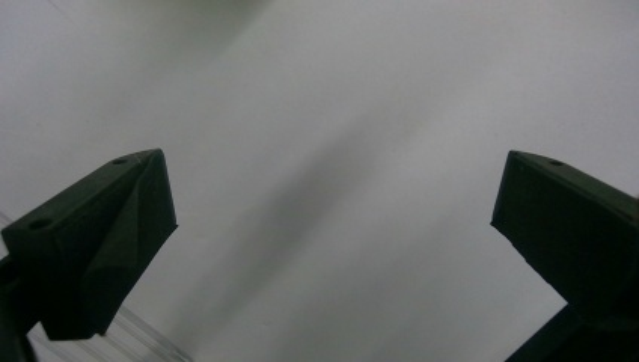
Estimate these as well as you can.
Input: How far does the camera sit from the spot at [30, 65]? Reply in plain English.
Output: It's roughly 5.5 in from the lens.
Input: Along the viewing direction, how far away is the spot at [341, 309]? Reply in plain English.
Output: Looks like 6.6 in.
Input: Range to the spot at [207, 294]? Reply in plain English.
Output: 6.3 in, roughly.
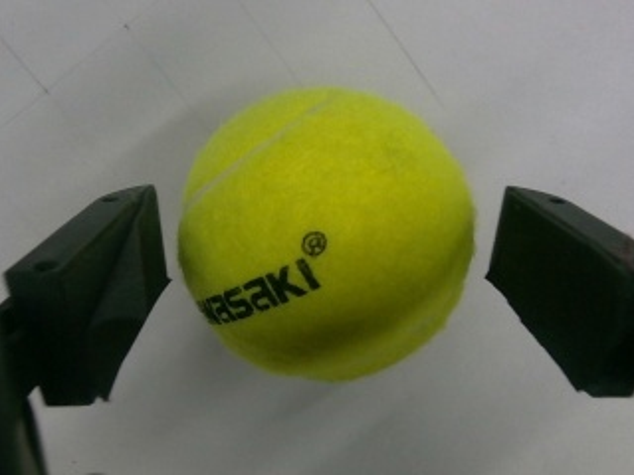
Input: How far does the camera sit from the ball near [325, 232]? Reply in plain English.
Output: It's roughly 3.3 in from the lens.
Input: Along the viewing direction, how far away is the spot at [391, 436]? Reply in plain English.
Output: Looks like 5.9 in.
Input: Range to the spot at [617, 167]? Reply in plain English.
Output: 5.6 in, roughly.
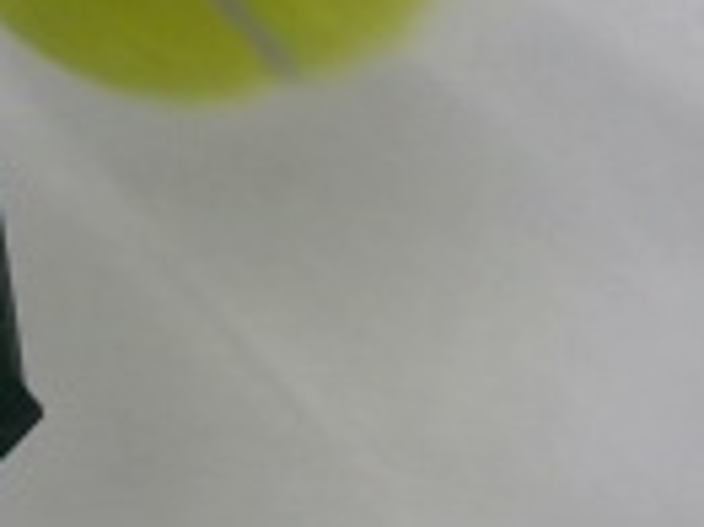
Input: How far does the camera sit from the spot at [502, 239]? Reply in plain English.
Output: It's roughly 8.0 in from the lens.
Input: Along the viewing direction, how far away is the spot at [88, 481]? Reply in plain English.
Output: Looks like 6.7 in.
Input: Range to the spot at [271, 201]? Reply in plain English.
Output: 8.3 in, roughly.
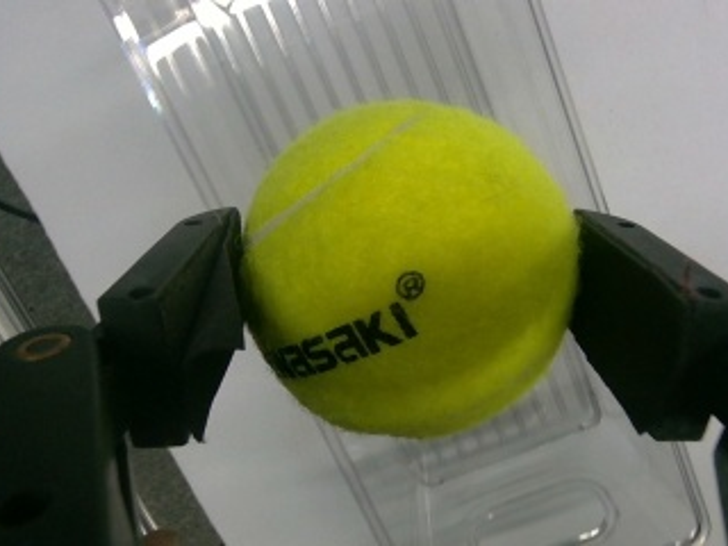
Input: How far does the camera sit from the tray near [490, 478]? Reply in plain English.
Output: It's roughly 9.2 in from the lens.
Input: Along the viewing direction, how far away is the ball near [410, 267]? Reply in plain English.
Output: Looks like 2.6 in.
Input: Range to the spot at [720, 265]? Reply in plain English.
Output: 8.1 in, roughly.
